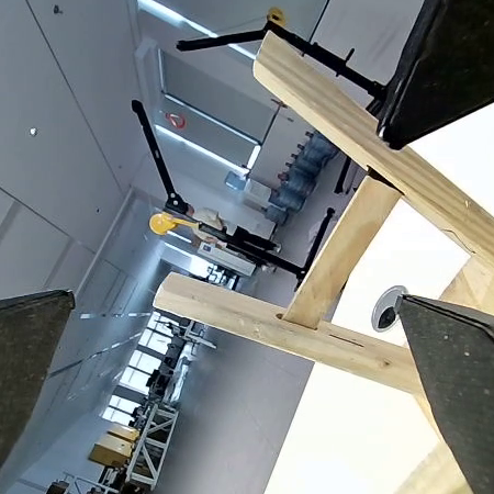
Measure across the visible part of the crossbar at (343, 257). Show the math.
Physical size ≈ 2.1 cm
Edge pixels: (324, 245), (355, 264)
Size in the image = √((355 - 324)² + (264 - 245)²) = 36 px
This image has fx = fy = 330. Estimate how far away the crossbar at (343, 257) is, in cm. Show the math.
Distance from the camera = focal length · physical size / size in the image = 330 · 2.1 / 36 = 19.2 cm
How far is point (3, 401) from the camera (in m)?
0.068
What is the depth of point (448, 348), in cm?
7.4
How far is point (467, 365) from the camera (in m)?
0.067
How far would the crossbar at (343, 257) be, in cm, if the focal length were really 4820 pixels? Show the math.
Distance from the camera = focal length · physical size / size in the image = 4820 · 2.1 / 36 = 281.2 cm
